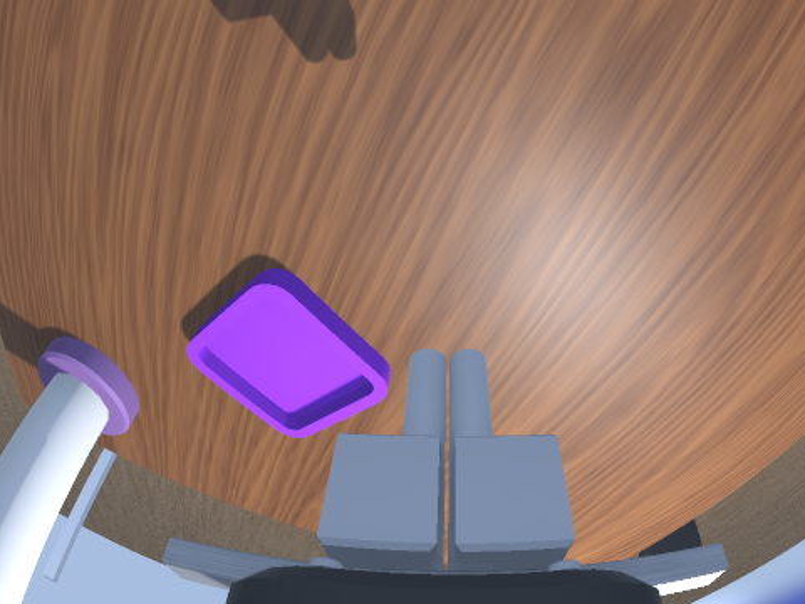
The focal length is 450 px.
Is the robot's tool lined up with the spot at [351, 264], allowing 3.1 cm of error? (yes/no)

no

Should the jaws be shifted right to match up with the tray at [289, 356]? (yes/no)

no

How far to the left or right of where the gripper is pointing is the spot at [113, 148] in cm?

left 16.4

If the hand keeps moving straight where it points, how far until the fingertips are level with the spot at [113, 148] in cm? Digits only.

10.2

